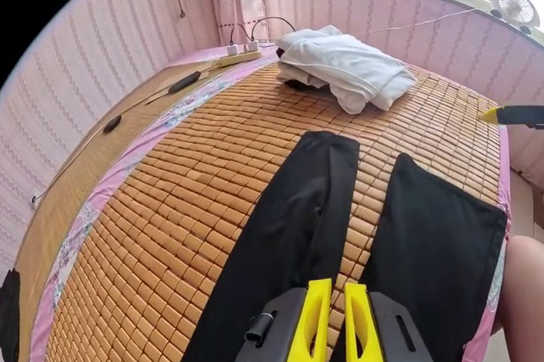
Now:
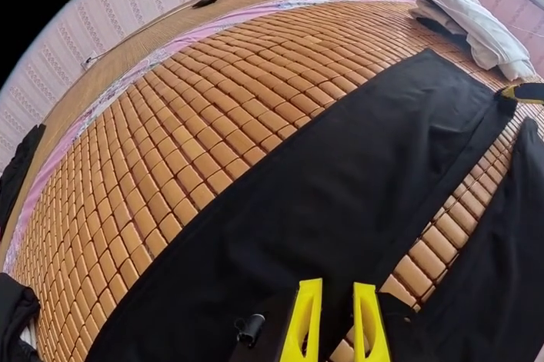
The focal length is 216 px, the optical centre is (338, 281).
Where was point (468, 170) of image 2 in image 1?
[340, 259]
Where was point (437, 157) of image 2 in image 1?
[309, 266]
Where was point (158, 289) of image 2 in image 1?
out of view
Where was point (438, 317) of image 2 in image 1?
out of view
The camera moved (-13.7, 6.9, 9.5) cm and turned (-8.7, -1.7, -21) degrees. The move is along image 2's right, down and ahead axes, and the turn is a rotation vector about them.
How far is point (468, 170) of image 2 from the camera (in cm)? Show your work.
Same point in image 1: (340, 259)
Lens distortion: too large to triangulate
Depth ≈ 23.4 cm
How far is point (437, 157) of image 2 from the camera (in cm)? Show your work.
Same point in image 1: (309, 266)
Lens distortion: too large to triangulate
Depth ≈ 22.6 cm
